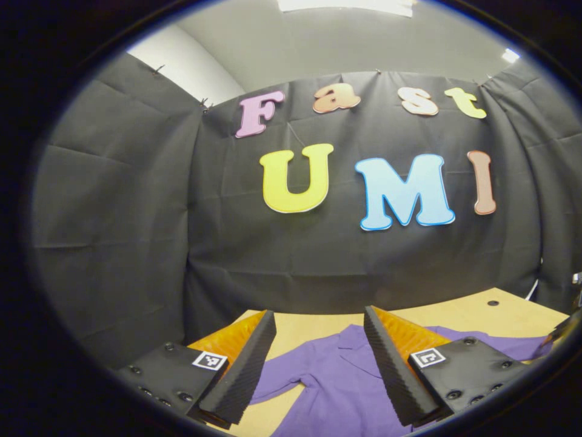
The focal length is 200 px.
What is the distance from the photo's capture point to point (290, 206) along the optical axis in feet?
2.880

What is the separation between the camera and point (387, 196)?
2.349ft

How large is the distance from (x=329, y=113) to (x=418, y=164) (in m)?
0.558

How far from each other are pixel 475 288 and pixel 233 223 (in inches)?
49.88

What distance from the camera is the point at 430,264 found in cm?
62.3

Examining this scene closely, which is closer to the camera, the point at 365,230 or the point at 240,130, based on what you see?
the point at 365,230

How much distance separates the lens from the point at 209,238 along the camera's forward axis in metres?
1.018

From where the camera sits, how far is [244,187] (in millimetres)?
986

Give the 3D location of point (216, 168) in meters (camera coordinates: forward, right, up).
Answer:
(1.079, -0.455, 0.339)

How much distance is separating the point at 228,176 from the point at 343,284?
862mm

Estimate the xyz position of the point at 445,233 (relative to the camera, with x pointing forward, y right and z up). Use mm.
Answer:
(612, 633, -67)

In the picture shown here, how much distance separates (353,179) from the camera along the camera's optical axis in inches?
31.01

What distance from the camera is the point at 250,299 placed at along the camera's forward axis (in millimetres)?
888

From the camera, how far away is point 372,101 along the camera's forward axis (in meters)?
0.807

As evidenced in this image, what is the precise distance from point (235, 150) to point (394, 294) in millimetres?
1179

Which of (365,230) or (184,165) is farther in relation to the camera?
(184,165)

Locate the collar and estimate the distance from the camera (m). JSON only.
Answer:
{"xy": [350, 340], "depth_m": 0.466}

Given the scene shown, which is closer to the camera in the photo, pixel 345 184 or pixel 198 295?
pixel 345 184
